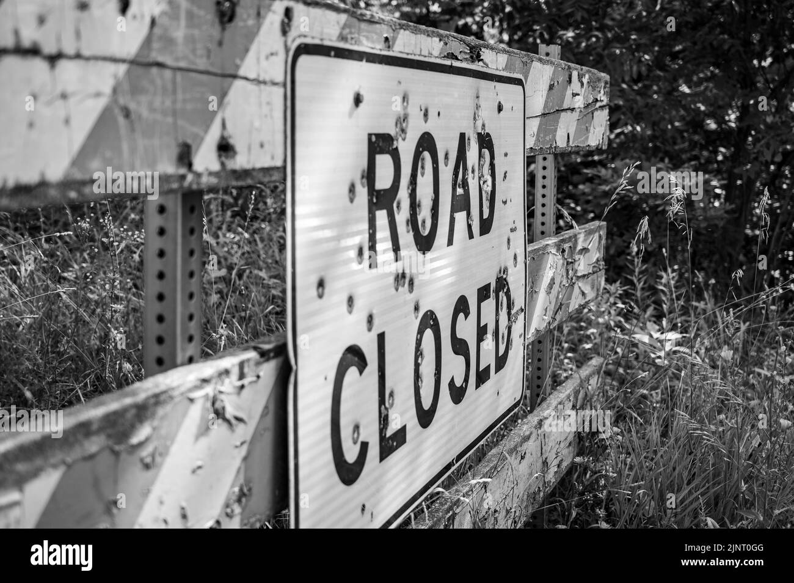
Range to the perforated metal post near (542, 232)?
2.88 meters
